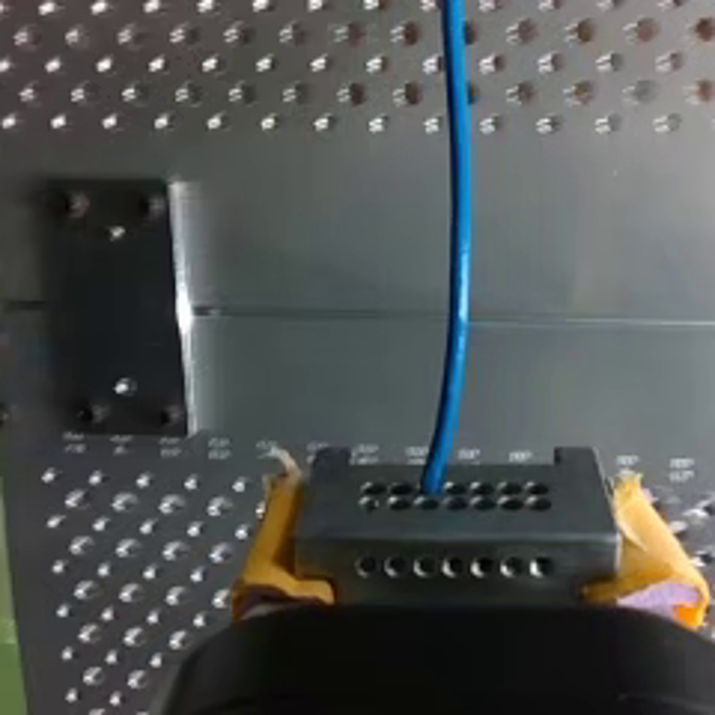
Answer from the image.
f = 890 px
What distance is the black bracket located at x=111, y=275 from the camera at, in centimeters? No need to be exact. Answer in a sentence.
The estimated depth of the black bracket located at x=111, y=275 from the camera is 34 cm.
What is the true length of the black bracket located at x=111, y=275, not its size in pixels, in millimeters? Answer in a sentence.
At its longest, the black bracket located at x=111, y=275 measures roughly 97 mm.
